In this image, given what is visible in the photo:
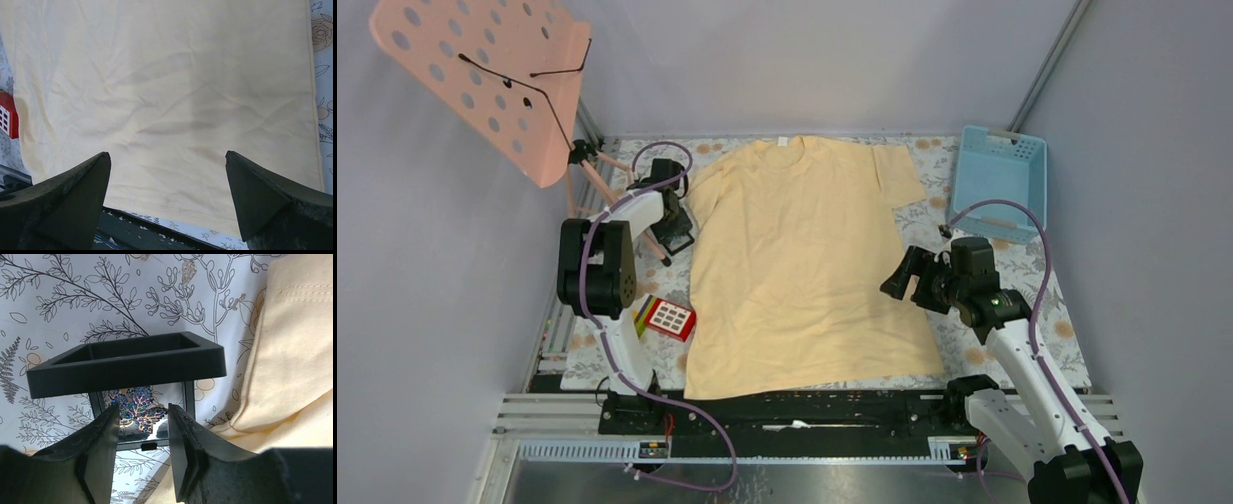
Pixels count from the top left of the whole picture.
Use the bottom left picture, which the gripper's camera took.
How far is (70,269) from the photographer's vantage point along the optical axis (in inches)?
4.88

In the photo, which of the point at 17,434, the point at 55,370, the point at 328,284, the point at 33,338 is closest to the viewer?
the point at 55,370

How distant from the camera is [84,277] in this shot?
126mm

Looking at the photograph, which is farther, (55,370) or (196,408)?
(196,408)

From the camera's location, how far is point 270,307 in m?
0.126

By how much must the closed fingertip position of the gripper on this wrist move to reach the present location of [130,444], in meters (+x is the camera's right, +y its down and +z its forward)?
(-0.012, 0.027, 0.011)

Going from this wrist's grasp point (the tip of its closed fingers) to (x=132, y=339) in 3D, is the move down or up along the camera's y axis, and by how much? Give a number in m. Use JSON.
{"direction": "up", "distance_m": 0.043}

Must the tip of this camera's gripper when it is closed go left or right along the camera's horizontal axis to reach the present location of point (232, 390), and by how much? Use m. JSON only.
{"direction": "right", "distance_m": 0.060}

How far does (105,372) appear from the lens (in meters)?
0.077

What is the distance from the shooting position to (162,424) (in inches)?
6.22

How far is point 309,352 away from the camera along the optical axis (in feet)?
0.429

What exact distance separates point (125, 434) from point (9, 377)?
89 mm

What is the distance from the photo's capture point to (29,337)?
13.5 cm

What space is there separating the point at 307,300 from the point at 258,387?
0.052 metres

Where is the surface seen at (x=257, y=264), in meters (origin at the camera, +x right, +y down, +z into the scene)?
(0.052, -0.066, 0.133)

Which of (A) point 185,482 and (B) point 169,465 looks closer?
(A) point 185,482

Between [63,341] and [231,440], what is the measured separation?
130 millimetres

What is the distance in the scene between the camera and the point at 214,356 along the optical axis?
78 mm

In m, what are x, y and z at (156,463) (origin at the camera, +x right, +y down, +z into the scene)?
(-0.008, 0.068, 0.179)

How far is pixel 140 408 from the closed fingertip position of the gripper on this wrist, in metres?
0.004

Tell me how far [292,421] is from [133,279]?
129 millimetres

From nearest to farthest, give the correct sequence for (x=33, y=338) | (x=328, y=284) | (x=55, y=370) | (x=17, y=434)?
(x=55, y=370)
(x=328, y=284)
(x=33, y=338)
(x=17, y=434)

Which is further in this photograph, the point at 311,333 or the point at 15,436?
the point at 15,436

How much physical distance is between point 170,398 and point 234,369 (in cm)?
4.8

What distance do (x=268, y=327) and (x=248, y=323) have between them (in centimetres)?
1.8

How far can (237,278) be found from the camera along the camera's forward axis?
0.135m

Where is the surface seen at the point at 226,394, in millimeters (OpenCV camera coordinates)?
(42, 11, 162)
